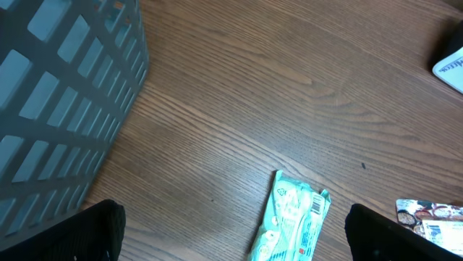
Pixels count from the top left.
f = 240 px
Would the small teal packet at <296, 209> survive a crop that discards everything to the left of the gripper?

Yes

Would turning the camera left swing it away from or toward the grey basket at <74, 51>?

Toward

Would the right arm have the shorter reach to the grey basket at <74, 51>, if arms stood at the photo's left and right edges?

No

